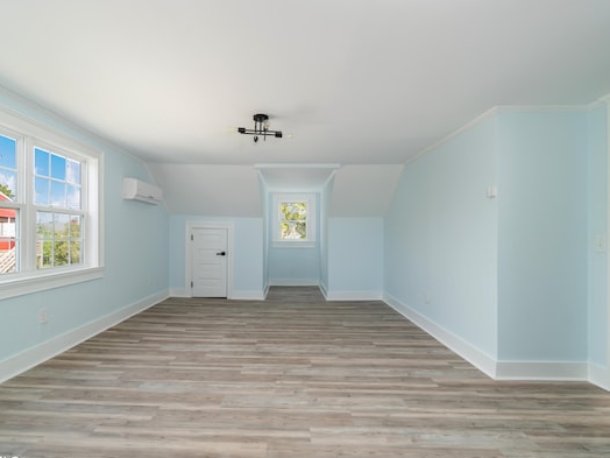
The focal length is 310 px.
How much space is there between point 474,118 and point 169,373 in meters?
3.75

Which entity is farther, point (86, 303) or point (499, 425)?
point (86, 303)

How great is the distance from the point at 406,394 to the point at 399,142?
2.86 metres

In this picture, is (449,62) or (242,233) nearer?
(449,62)

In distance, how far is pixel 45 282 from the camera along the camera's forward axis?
9.44 feet

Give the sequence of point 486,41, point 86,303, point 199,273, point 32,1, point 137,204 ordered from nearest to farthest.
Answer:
point 32,1 < point 486,41 < point 86,303 < point 137,204 < point 199,273

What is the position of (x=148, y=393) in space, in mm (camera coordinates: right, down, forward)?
(-1237, 1294, 2354)

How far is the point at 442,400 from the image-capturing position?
242 centimetres

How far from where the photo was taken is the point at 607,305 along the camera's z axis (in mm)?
2738

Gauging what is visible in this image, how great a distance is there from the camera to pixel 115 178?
13.6ft

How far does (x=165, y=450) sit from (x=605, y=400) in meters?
3.22

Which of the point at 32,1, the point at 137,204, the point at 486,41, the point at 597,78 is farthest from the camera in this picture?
the point at 137,204

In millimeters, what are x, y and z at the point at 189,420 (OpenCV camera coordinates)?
(-787, 1292, 2032)

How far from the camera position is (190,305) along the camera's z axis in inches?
209

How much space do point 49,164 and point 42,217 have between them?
0.57 m

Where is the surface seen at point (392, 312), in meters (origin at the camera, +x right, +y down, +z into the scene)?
(1.41, 1.37, 5.13)

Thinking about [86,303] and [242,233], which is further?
[242,233]

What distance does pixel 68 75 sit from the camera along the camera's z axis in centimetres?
223

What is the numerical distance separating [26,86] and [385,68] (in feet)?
9.26

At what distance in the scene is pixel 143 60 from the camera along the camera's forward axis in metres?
2.04

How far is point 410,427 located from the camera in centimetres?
206

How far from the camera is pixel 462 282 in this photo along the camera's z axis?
3.40 metres

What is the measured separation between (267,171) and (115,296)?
10.1 ft
